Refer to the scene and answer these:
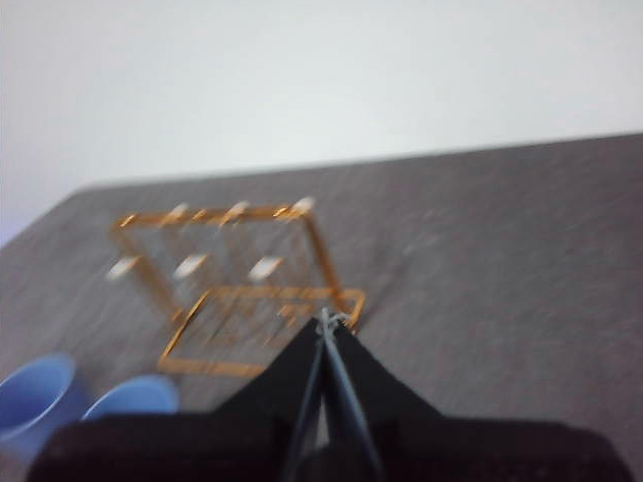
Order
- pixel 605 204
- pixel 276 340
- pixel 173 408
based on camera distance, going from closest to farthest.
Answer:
pixel 173 408 → pixel 276 340 → pixel 605 204

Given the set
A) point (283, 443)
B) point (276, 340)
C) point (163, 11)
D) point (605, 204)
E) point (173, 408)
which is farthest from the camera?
point (163, 11)

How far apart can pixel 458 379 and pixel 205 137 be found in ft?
2.246

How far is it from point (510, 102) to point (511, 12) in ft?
0.428

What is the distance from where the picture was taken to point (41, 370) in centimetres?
44.0

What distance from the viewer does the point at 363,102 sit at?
77.6 cm

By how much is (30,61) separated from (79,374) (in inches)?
26.09

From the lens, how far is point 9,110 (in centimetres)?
98.3

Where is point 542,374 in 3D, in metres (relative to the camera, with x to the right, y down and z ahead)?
(0.197, 0.119, 0.409)

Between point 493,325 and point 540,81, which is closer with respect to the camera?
point 493,325

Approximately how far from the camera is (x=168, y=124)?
91.2cm

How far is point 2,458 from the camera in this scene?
1.611 feet

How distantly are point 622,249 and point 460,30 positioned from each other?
0.378 metres

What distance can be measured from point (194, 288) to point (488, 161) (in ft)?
1.598

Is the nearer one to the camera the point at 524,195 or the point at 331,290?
the point at 331,290

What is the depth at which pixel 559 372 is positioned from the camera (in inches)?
16.01

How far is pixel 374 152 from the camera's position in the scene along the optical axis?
32.68 inches

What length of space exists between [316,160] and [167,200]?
0.301 meters

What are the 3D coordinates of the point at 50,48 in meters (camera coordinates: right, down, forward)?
(-0.504, -0.359, 0.864)

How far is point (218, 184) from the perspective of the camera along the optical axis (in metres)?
0.903

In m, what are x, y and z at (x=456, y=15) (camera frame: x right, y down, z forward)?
(0.192, -0.322, 0.655)

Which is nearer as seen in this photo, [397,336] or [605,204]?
[397,336]

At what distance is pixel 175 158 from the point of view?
0.962 meters
